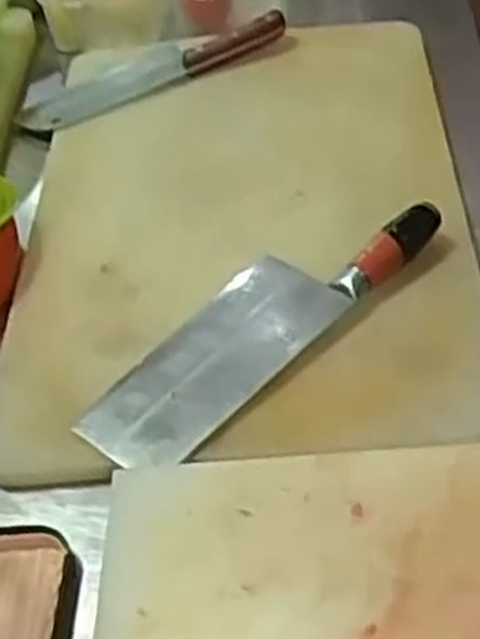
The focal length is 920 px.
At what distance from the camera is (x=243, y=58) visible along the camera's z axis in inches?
34.54

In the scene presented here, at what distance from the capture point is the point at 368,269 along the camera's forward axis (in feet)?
2.142

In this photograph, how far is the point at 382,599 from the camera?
47.2 centimetres

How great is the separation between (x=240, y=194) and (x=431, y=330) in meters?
0.208

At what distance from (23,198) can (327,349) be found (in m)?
0.327

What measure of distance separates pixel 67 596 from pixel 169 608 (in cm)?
8.3

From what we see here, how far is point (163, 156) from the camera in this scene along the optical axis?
0.794 m

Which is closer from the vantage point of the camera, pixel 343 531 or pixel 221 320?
pixel 343 531

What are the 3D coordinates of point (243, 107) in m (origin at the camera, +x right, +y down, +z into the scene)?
(0.004, -0.179, 0.811)

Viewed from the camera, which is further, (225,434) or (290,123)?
(290,123)

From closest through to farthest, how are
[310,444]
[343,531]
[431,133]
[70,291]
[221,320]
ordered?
1. [343,531]
2. [310,444]
3. [221,320]
4. [70,291]
5. [431,133]

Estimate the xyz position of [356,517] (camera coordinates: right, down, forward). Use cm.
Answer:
(6.5, 11.1, 50.5)

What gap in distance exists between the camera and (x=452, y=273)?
67.1 centimetres

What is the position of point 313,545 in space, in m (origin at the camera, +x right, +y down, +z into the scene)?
(0.040, 0.124, 0.496)

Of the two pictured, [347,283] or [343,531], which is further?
[347,283]

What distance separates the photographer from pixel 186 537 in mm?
510

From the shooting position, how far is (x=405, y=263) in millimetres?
657

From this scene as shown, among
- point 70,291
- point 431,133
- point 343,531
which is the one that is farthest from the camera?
point 431,133

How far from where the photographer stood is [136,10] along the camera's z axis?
0.920 metres

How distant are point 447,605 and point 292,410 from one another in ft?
0.550

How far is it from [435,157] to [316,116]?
0.350 ft

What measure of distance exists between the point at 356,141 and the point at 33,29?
1.197 ft

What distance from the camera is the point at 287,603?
0.475m
